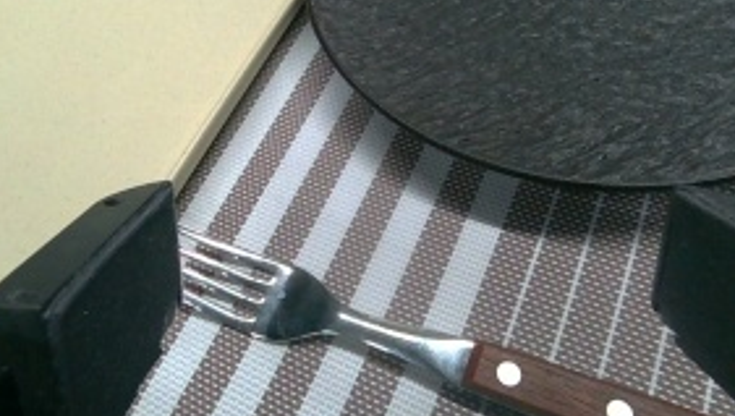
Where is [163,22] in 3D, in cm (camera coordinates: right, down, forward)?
(-8.9, -8.1, 24.2)

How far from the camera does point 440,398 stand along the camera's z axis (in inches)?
6.24

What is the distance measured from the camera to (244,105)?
0.706 ft

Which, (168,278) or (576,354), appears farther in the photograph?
(576,354)

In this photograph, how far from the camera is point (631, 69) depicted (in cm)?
18.3

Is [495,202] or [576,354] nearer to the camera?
[576,354]

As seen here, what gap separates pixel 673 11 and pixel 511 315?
0.395 feet

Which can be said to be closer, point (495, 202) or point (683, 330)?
point (683, 330)

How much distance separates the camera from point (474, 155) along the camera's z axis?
0.166 meters

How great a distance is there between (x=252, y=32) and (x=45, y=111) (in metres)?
0.090

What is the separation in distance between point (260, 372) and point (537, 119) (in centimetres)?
11.3

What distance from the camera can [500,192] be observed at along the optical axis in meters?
0.185

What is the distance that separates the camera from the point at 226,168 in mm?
203

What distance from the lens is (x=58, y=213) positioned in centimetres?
20.3

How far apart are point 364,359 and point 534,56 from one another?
4.48 inches

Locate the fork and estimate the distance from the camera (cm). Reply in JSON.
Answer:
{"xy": [438, 349], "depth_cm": 16.1}

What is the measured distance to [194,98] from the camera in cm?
22.0

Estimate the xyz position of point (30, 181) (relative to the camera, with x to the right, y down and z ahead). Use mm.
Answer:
(-128, -10, 212)
